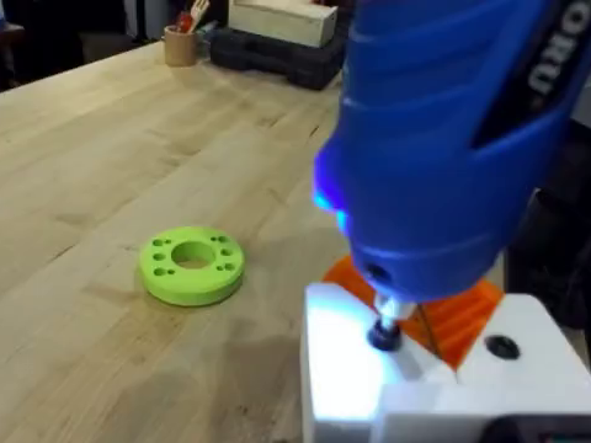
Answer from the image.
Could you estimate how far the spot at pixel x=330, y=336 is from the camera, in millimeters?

The camera is 104 mm from the spot at pixel x=330, y=336.

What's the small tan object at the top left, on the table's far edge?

A cup holding utensils or tools

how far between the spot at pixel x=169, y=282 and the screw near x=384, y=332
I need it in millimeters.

Just about 285 mm.

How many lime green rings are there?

Just one

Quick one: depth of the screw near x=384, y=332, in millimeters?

Roughly 101 mm.

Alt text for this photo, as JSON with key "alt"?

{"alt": "A blue power tool held over a white part with an orange piece, beside a lime green ring on a wooden table"}

